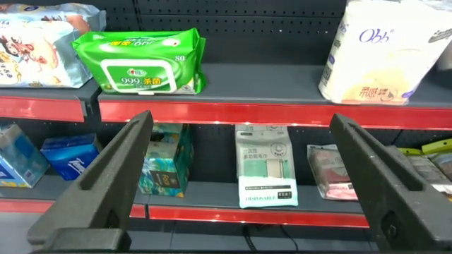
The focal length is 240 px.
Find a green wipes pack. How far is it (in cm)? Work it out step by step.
Pixel: (141, 60)
Endpoints: (85, 64), (200, 60)
Size in pixels = sqrt((200 - 85)^2 + (64 - 60)^2) = 115 px
Physical size ≈ 18.4 cm
Distance from the camera = focal length * physical size / size in pixels = 240 * 18.4 / 115 = 38.4 cm
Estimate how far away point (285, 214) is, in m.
0.677
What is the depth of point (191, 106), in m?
0.417
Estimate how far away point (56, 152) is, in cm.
64.4
